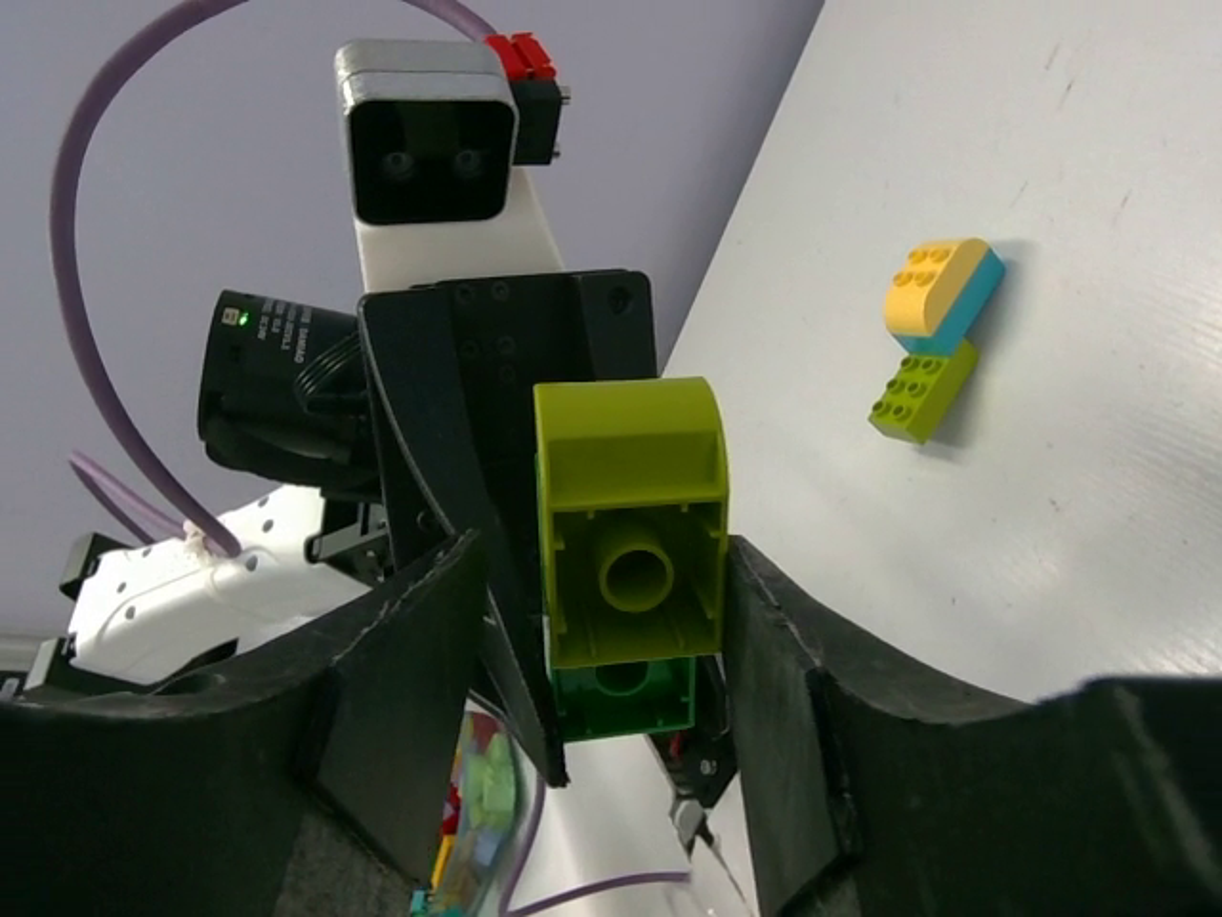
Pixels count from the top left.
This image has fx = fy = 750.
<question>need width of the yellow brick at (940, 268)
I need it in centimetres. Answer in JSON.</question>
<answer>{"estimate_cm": 3.4}</answer>
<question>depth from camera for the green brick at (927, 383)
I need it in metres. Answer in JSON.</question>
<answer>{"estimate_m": 0.426}</answer>
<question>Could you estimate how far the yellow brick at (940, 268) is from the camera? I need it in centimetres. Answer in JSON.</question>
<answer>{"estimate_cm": 41.3}</answer>
